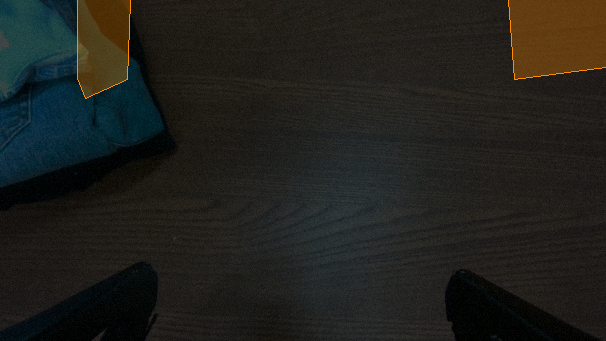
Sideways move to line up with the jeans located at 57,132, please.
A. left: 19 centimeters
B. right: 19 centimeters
A. left: 19 centimeters
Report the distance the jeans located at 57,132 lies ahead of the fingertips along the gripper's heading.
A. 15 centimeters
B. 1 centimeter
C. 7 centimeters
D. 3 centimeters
A. 15 centimeters
